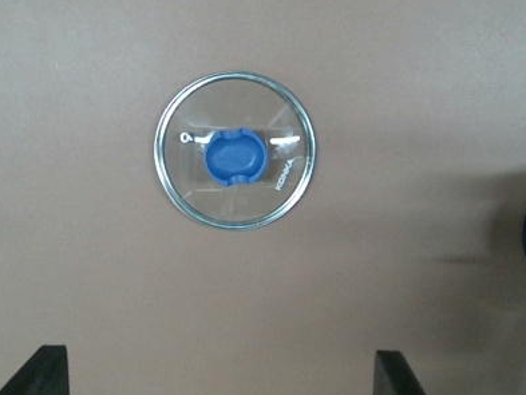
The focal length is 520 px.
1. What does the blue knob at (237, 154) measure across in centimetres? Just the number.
6.0
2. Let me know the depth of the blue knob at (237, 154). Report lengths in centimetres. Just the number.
50.7
